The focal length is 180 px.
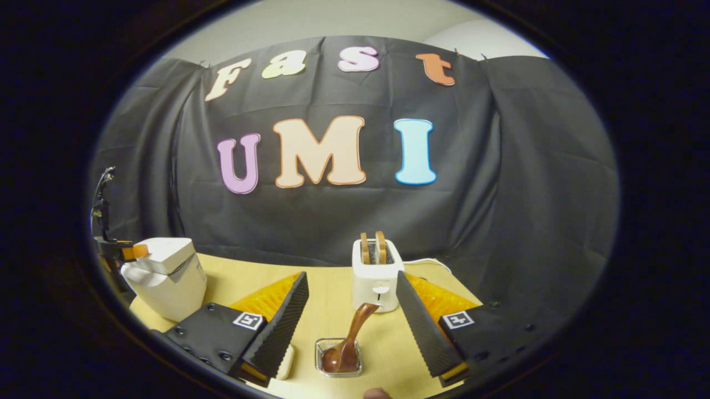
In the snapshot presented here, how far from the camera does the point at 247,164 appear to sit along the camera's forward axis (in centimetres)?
68.9

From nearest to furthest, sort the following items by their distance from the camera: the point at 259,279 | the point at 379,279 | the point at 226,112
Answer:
the point at 379,279, the point at 259,279, the point at 226,112

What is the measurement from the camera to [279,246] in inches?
29.90

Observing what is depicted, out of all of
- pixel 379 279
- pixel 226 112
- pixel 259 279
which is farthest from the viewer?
pixel 226 112

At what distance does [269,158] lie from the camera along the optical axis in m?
0.687

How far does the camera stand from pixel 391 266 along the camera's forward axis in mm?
381

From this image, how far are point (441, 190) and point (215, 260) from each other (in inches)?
41.56

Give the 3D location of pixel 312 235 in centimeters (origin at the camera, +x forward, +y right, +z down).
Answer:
(75.3, -18.4, 16.2)

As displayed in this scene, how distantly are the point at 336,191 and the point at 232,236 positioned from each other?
591 millimetres

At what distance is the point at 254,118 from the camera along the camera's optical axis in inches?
25.49

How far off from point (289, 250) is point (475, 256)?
0.896 metres

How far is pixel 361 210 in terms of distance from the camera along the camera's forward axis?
28.77 inches

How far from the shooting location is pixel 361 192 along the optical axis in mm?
717

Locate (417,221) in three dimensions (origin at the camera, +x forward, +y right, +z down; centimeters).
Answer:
(70.6, 25.6, 8.7)

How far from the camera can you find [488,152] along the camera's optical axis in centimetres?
64.6

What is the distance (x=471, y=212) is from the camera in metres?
0.684

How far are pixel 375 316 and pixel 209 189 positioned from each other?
948mm

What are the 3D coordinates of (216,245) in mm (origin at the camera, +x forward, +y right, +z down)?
(734, -754, 265)

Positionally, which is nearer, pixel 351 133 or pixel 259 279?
pixel 259 279

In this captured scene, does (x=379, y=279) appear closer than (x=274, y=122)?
Yes

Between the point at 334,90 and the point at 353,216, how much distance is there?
63.7 centimetres

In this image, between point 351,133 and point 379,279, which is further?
point 351,133

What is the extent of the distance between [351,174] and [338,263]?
0.447 meters
